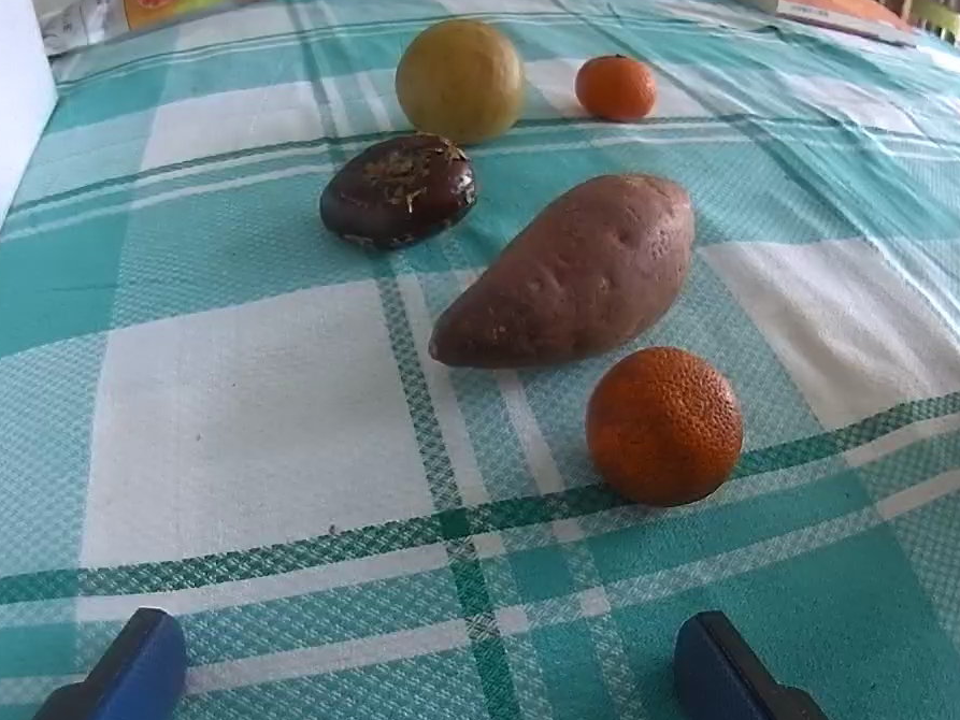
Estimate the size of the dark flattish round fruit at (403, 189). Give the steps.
Physical span ~ 4.6 cm
Endpoints: (324, 223), (470, 162)
Span in the image = sqrt((470 - 324)**2 + (223 - 162)**2) = 158 px
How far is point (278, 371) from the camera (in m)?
0.159
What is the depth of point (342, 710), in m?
0.108
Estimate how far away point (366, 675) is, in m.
0.113
